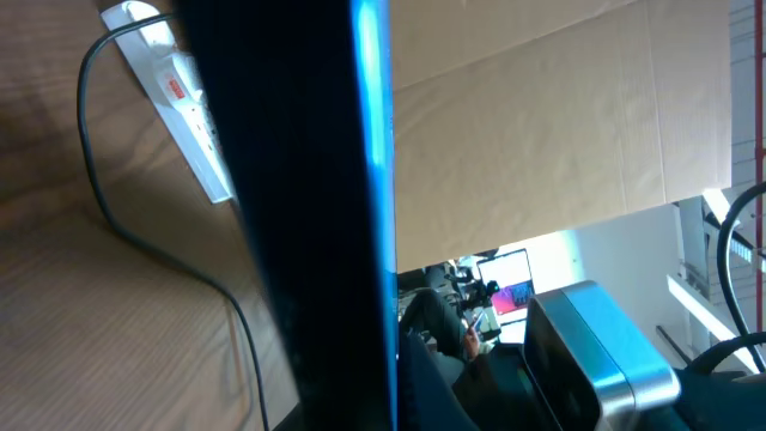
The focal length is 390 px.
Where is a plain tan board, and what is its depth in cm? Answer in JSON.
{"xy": [567, 133], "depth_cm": 77.1}
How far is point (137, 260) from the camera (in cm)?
31.5
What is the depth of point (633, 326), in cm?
11.6
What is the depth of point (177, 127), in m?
0.39
